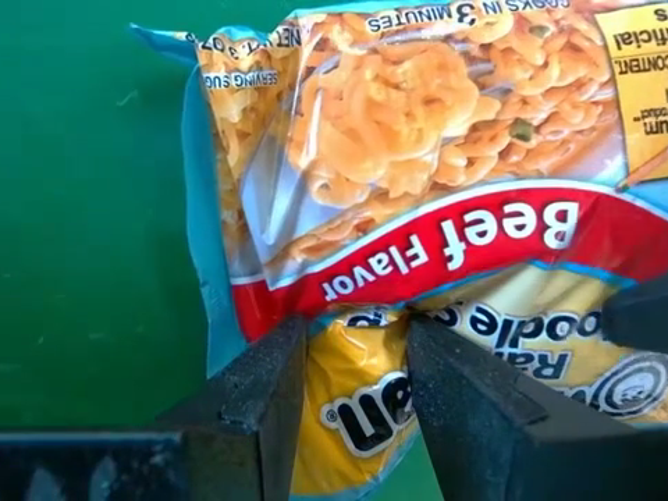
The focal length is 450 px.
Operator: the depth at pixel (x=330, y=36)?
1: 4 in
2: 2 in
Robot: 1
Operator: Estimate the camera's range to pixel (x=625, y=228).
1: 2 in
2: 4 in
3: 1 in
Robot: 2
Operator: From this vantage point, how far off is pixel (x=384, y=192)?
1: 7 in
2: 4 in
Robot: 2
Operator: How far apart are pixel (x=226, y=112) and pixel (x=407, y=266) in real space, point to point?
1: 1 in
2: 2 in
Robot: 2
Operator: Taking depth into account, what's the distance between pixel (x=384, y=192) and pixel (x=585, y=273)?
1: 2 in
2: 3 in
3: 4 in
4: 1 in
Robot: 1
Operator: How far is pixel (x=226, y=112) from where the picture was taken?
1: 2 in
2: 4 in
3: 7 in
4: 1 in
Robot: 2
